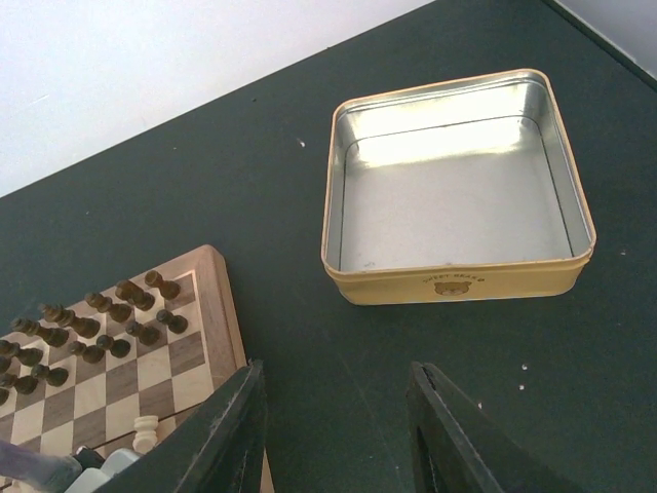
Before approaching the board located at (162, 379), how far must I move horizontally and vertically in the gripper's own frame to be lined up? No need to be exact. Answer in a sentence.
It's 14 centimetres to the left and 16 centimetres down in the gripper's frame.
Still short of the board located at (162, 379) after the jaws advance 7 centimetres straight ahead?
yes
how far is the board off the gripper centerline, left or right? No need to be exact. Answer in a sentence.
It comes to 14 centimetres to the left.
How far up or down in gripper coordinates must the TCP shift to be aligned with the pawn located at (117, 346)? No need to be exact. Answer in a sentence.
The up/down move of the end effector in its own frame that lines it up with the pawn located at (117, 346) is 15 centimetres down.
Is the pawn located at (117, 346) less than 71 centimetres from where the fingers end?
yes
